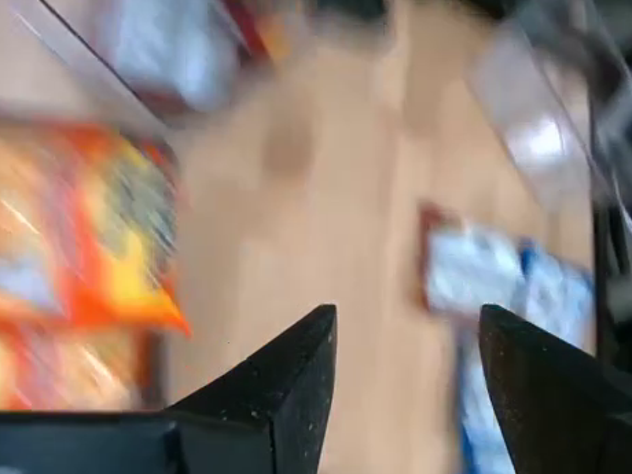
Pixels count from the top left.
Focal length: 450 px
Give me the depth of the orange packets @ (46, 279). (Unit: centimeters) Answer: 23.4 cm
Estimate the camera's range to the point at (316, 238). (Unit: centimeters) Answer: 41.7 cm
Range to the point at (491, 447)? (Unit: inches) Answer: 15.4 in
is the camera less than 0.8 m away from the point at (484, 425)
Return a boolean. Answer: true
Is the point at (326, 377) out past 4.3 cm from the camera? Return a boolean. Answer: true
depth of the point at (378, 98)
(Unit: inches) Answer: 18.8 in
